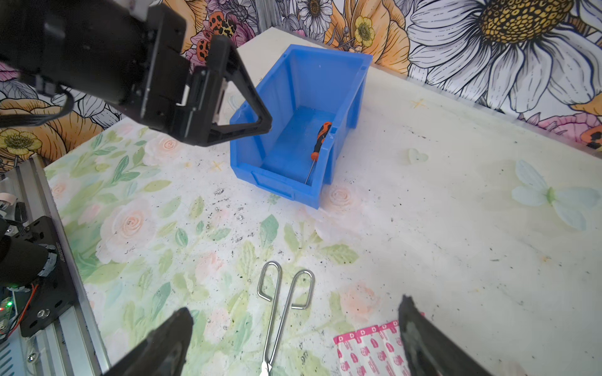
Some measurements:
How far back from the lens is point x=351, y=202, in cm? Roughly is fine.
34 cm.

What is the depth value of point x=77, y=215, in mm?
398 mm.

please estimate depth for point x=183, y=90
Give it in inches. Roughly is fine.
5 in.

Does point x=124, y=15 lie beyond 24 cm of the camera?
No.

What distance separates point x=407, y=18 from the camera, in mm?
434 mm.

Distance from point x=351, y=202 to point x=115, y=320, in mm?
384 mm.

